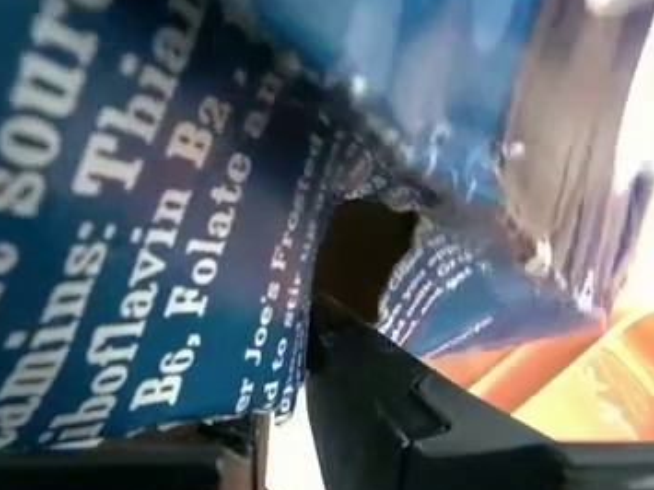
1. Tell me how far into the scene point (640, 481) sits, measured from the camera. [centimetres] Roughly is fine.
4
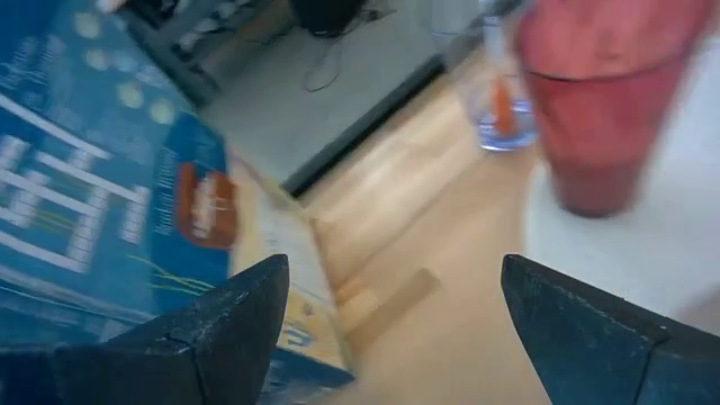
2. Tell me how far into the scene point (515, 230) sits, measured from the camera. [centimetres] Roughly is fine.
31
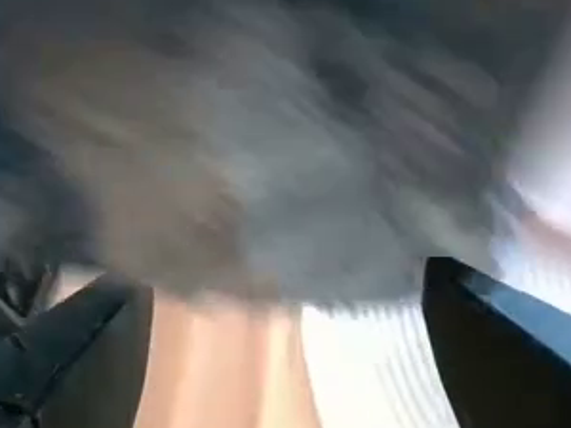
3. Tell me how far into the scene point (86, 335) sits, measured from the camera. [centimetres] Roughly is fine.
7
